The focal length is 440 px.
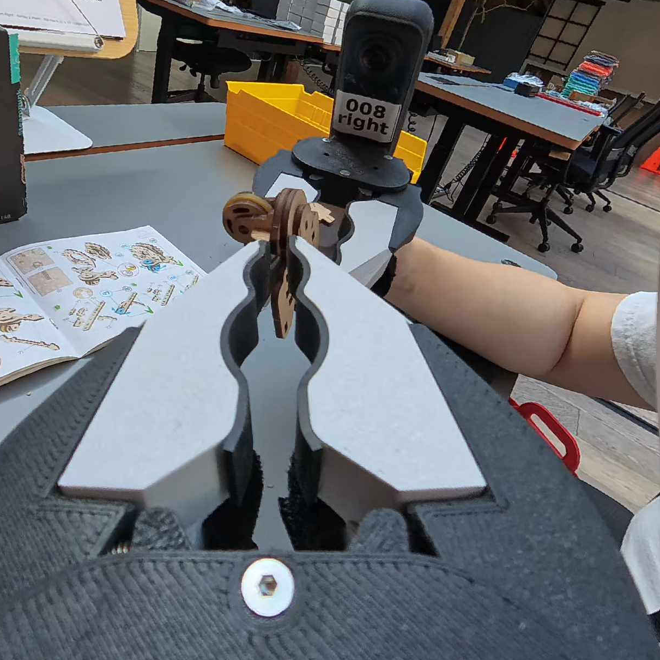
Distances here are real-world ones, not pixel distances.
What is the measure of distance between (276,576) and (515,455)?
0.042 metres

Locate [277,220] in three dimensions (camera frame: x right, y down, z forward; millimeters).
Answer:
(-19, -40, 152)

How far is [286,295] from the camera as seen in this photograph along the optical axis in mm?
160

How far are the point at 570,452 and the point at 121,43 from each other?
1.196 metres

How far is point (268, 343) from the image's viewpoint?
15.13 inches

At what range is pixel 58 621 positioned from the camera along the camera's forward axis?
4.9 centimetres

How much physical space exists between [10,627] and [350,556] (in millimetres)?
38

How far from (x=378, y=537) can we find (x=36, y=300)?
1.178ft

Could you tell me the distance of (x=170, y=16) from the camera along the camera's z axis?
2.200m

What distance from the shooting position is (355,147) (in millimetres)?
272

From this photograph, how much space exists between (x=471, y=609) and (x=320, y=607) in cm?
1.7

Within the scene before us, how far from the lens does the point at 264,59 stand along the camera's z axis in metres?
2.968

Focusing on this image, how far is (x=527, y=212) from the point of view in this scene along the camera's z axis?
341.6 cm

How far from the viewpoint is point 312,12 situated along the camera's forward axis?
9.473 feet

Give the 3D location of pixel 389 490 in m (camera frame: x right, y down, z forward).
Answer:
(0.008, 0.023, 0.069)

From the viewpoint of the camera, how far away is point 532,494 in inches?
2.77

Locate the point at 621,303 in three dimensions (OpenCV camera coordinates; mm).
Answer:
(245, -28, 406)
